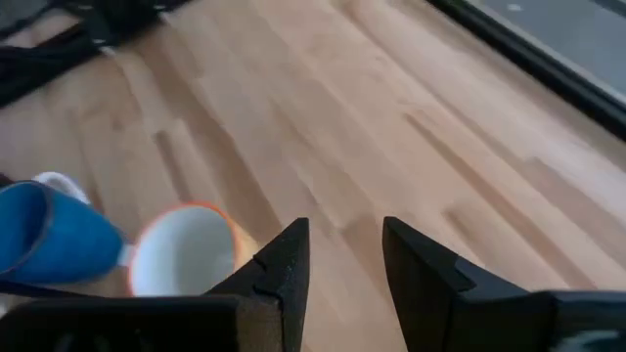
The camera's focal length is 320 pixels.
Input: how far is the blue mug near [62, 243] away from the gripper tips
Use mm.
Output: about 287 mm
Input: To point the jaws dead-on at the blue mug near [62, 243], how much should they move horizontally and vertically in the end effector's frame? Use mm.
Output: 233 mm to the left, 94 mm down
